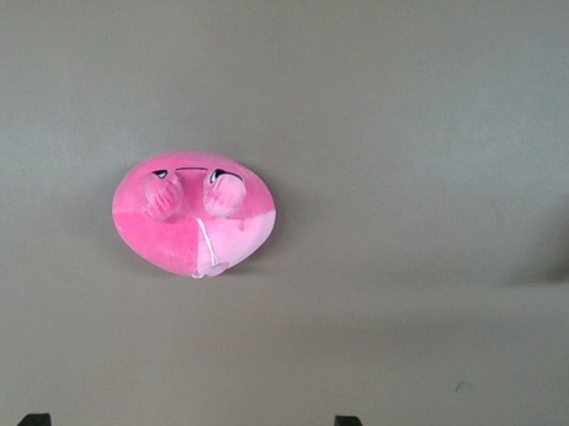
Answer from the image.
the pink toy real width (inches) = 7
